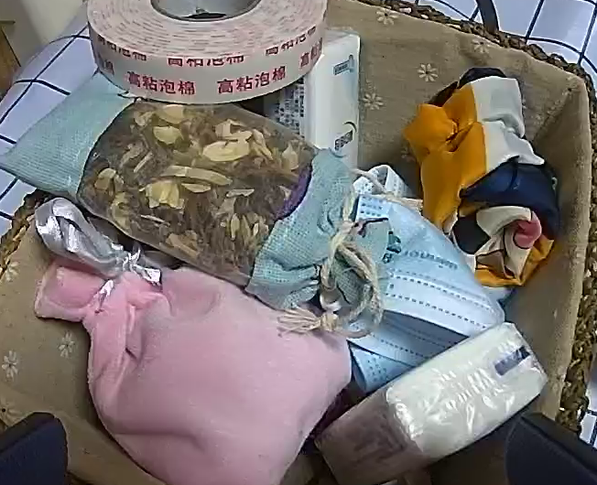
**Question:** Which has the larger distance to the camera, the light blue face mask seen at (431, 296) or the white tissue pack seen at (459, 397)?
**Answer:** It would be the light blue face mask.

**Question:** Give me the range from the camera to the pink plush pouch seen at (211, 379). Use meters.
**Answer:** 0.196 m.

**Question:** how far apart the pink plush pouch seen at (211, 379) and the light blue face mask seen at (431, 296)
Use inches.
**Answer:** Roughly 3.1 in.

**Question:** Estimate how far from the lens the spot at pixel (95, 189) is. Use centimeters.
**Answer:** Close to 20.5 cm.

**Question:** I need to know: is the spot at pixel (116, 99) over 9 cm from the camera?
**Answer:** yes

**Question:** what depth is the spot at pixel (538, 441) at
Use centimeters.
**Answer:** About 11.4 cm.

